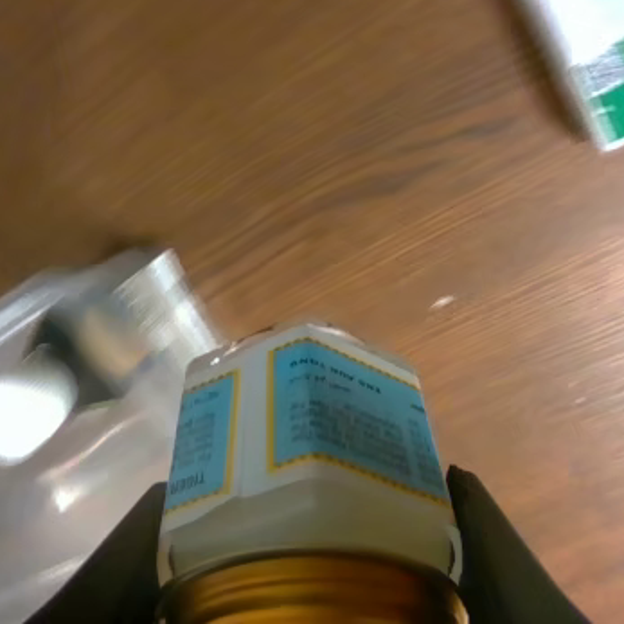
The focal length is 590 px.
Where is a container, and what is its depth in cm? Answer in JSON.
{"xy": [306, 497], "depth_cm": 7.3}
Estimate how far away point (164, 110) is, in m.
0.283
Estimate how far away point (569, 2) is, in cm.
21.2
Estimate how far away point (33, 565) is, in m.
0.409
